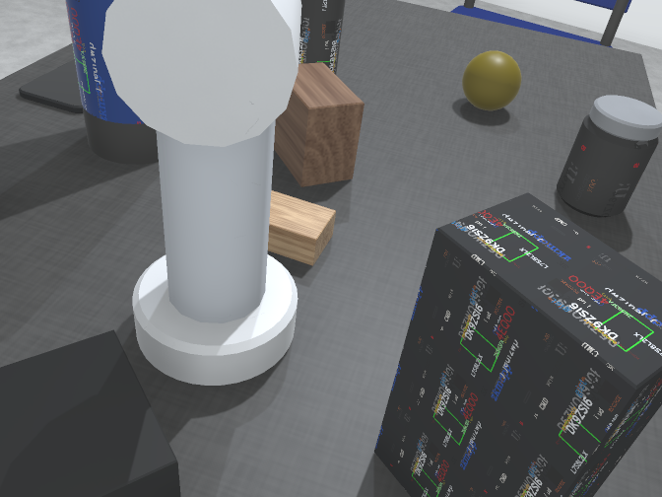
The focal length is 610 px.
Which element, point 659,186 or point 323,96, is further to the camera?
point 659,186

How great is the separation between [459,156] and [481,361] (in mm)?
408

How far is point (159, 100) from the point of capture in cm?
25.6

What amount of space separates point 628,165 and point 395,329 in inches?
10.48

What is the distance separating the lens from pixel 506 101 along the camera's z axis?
0.683 m

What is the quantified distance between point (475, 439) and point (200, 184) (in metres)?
0.174

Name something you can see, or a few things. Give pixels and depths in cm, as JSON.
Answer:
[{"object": "box", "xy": [531, 359], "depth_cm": 22.1}, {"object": "jar", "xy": [610, 155], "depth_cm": 51.7}, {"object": "ball", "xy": [492, 80], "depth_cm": 66.6}, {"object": "block", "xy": [298, 228], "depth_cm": 45.4}]

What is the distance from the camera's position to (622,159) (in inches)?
20.28

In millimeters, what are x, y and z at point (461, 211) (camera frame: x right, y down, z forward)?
(117, -33, 543)

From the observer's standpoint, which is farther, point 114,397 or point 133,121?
point 133,121

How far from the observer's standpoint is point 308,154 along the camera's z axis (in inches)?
20.58

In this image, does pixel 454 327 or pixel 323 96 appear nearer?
pixel 454 327

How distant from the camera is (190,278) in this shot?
0.340 meters

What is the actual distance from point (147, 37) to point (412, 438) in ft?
0.726

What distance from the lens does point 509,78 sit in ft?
2.188

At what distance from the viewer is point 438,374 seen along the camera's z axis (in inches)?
10.66

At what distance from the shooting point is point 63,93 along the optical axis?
610 mm

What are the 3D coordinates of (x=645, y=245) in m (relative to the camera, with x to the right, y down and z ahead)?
(0.280, -0.003, 0.535)
